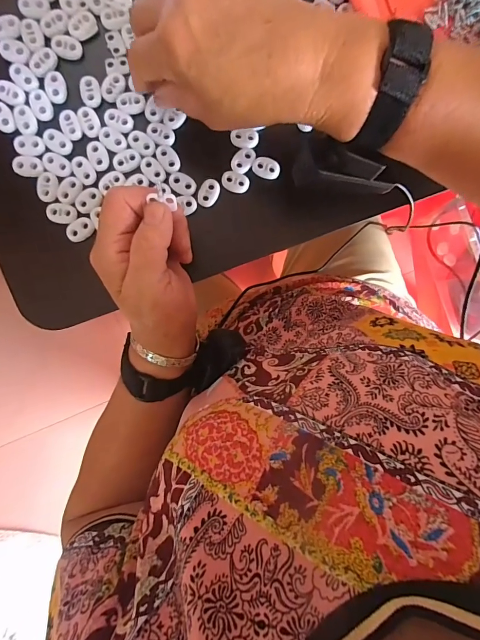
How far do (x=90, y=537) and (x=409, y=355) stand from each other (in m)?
0.262

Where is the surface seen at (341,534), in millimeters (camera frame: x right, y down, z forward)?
(52, 109, 179)

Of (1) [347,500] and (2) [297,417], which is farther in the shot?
(2) [297,417]

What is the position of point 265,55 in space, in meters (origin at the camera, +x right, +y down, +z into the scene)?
(0.014, -0.144, 0.191)

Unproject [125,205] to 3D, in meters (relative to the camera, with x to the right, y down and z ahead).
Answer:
(-0.070, -0.070, 0.214)

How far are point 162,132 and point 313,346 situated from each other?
0.214 meters

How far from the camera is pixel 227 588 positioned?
17.7 cm

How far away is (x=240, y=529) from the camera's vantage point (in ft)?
0.644

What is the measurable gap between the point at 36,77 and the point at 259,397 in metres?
0.298

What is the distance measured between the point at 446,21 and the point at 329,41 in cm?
19.0

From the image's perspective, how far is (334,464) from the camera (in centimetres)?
19.5

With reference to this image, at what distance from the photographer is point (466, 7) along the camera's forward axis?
290 millimetres

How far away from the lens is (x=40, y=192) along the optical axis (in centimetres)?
27.7

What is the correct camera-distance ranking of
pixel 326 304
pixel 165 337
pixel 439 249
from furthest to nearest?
1. pixel 439 249
2. pixel 326 304
3. pixel 165 337

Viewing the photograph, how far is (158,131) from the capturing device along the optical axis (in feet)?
0.925

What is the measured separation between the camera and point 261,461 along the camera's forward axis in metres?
0.215

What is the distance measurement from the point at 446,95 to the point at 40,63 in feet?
0.947

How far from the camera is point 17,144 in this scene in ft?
0.897

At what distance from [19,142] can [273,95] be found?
0.671 ft

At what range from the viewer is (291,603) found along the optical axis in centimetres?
16.6

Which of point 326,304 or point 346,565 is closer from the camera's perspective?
point 346,565

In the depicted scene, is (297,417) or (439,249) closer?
(297,417)

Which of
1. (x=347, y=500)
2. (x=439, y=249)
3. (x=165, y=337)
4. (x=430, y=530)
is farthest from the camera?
(x=439, y=249)
